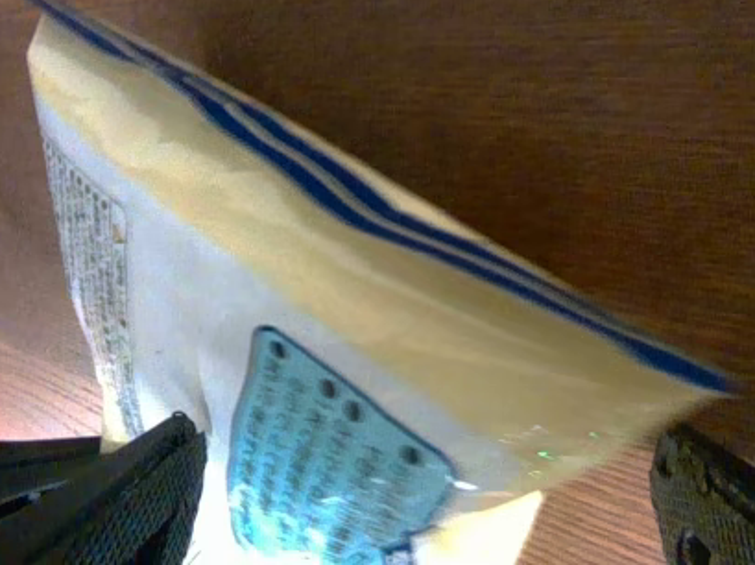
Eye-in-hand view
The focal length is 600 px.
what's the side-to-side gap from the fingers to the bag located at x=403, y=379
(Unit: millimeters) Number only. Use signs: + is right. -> -3
